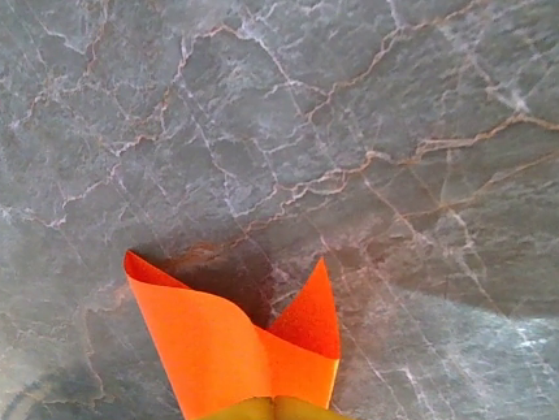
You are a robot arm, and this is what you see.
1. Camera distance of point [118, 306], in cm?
Point [118, 306] is at a depth of 16.0 centimeters.
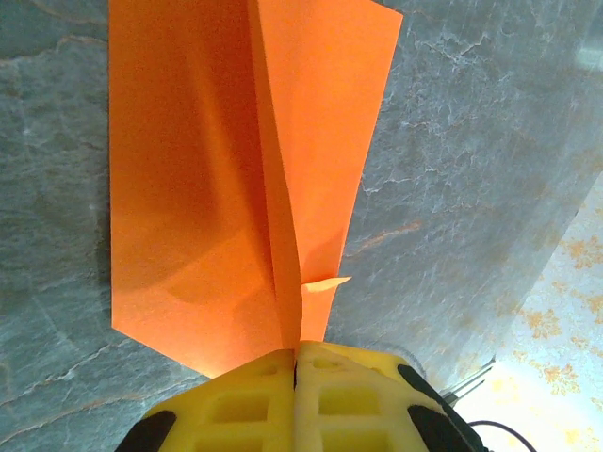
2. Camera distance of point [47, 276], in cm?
Point [47, 276] is at a depth of 8.6 centimeters.
